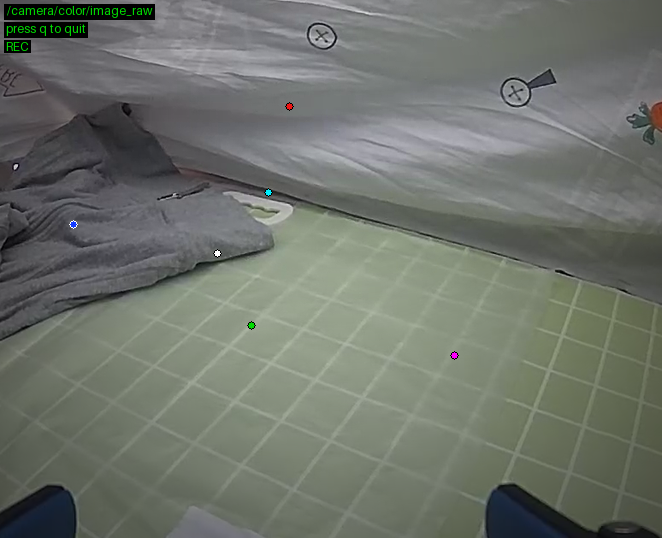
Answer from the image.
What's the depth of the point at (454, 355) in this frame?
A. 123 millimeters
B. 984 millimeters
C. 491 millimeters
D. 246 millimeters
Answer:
C. 491 millimeters
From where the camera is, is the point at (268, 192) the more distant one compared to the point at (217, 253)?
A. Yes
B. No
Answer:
A. Yes
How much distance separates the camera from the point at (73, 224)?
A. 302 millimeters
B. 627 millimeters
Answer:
B. 627 millimeters
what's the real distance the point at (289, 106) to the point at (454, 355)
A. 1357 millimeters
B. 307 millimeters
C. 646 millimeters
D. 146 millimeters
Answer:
B. 307 millimeters
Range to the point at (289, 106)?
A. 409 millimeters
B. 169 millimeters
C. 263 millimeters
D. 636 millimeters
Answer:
D. 636 millimeters
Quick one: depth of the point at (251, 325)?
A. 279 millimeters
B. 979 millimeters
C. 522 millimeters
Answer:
C. 522 millimeters
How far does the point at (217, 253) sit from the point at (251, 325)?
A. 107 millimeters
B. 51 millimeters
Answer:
A. 107 millimeters
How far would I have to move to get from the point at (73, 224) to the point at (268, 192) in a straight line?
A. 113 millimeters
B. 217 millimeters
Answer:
B. 217 millimeters
